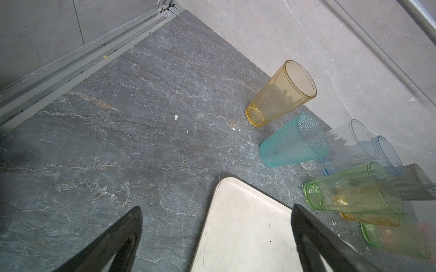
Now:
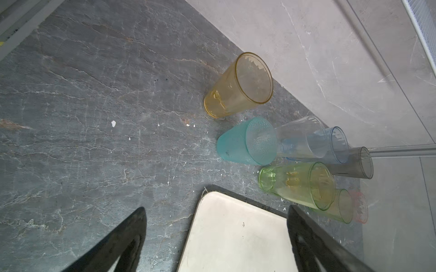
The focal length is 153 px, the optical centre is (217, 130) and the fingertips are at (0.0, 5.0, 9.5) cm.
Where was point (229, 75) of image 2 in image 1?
[278, 76]
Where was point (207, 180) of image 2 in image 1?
[255, 184]
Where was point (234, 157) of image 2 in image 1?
[283, 156]
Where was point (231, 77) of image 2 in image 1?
[281, 77]
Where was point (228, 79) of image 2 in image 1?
[276, 81]
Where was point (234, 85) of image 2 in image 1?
[284, 83]
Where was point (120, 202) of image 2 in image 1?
[178, 187]
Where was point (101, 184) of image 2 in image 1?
[163, 166]
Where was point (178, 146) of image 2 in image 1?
[227, 146]
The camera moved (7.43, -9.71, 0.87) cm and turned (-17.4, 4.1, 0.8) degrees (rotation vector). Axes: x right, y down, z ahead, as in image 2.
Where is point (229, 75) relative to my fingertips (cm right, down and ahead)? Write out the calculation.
Match in image 1: (278, 76)
Lens distortion: small
With the camera's turn undone = (278, 76) rotated by (17.4, -4.1, -0.8) degrees = (274, 17)
Shift in y = 17 − 75 = -58 px
Pixels from centre = 17 − 130 = -113 px
Depth = (focal length × move down − pixels from centre × move ahead) / shift = (153 × (-9.71) − (-113) × 0.87) / (-58) = (-1485.63 − (-98.31)) / (-58) = -1387.32 / (-58) = 23.9 cm
Right of the camera ≈ 1.9 cm
Down from the camera ≈ -8.0 cm
Offset = (right, down, depth) − fingertips = (1.9, -8.0, 23.9) − (0.0, 5.0, 9.5) = (1.9, -13.0, 14.4) cm
Is that point where the fingertips would close? no
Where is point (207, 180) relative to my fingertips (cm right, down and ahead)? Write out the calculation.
Match in image 1: (255, 184)
Lens distortion: small
With the camera's turn undone = (255, 184) rotated by (17.4, -4.1, -0.8) degrees = (242, 135)
Shift in y = 135 − 180 = -45 px
Pixels from centre = 135 − 130 = 5 px
Depth = (focal length × move down − pixels from centre × move ahead) / shift = (153 × (-9.71) − 5 × 0.87) / (-45) = (-1485.63 − 4.35) / (-45) = -1489.98 / (-45) = 33.1 cm
Right of the camera ≈ -2.1 cm
Down from the camera ≈ 10.3 cm
Offset = (right, down, depth) − fingertips = (-2.1, 10.3, 33.1) − (0.0, 5.0, 9.5) = (-2.1, 5.3, 23.6) cm
Is that point where the fingertips would close? no
